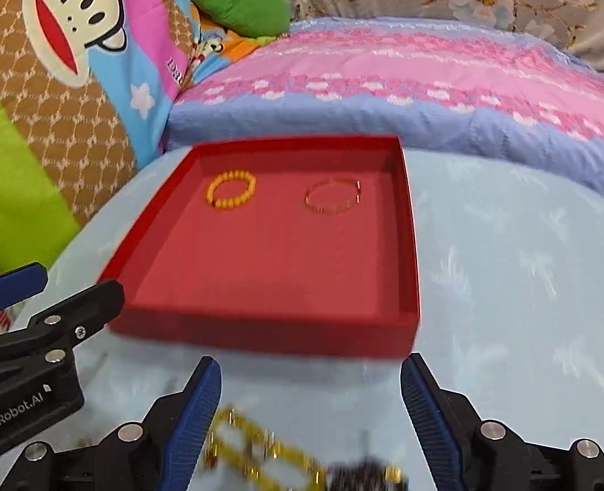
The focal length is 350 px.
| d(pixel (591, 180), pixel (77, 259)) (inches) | 27 |
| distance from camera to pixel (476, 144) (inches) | 17 |
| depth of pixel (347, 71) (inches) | 23 |
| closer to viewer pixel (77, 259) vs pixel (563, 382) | pixel (563, 382) |
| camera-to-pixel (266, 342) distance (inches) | 9 |
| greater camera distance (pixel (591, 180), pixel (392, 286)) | pixel (591, 180) |
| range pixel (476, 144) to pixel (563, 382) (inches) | 13 |
